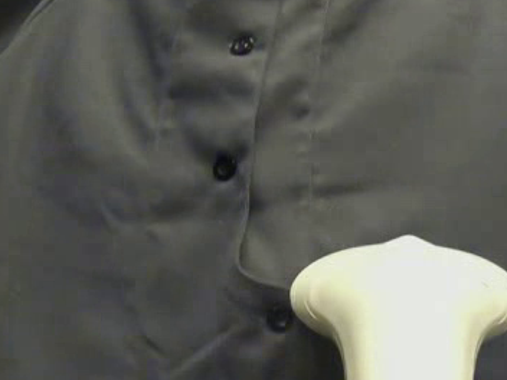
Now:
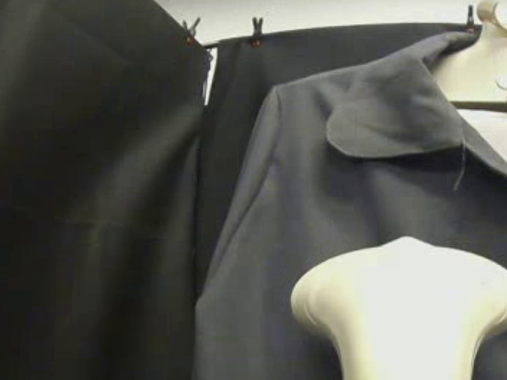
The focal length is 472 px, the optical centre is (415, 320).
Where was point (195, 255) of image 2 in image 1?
hidden
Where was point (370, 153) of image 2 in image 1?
out of view
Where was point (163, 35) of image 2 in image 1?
out of view
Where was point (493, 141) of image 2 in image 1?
out of view
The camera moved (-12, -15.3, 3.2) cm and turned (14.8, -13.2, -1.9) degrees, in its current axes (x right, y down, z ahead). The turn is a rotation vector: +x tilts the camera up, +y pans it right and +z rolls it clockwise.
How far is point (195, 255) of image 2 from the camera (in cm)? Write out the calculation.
Same point in image 1: hidden, so can't triangulate
Depth ≈ 108.5 cm
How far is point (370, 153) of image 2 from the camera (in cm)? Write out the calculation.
Same point in image 1: out of view, so can't triangulate
Depth ≈ 30.1 cm
